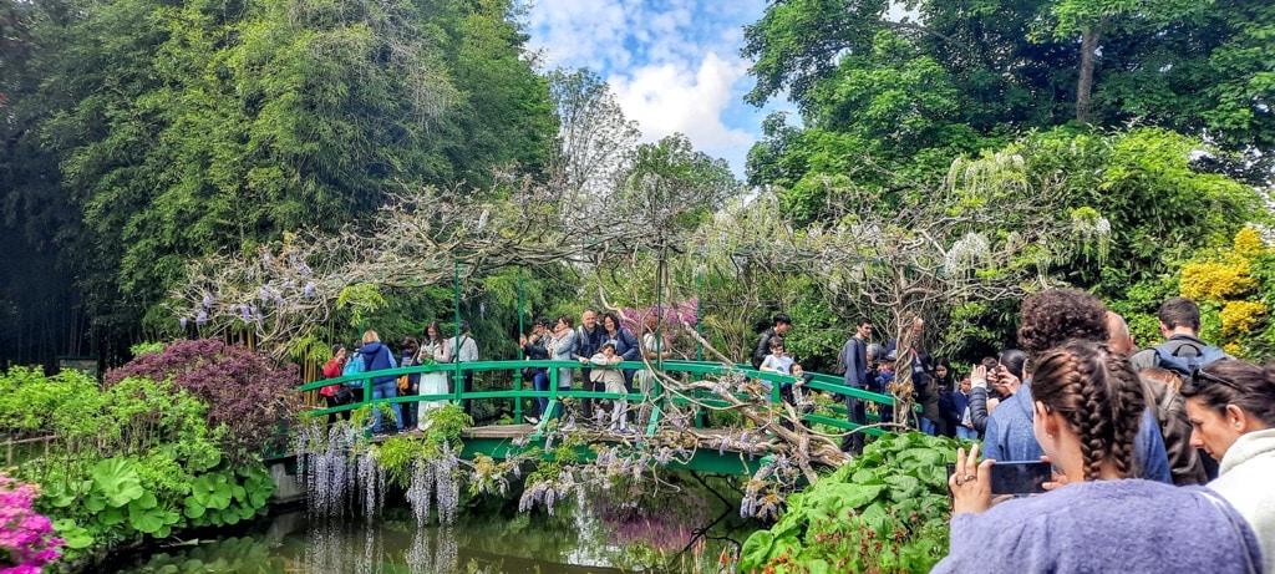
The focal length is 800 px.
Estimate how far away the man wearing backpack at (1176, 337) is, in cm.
300.0
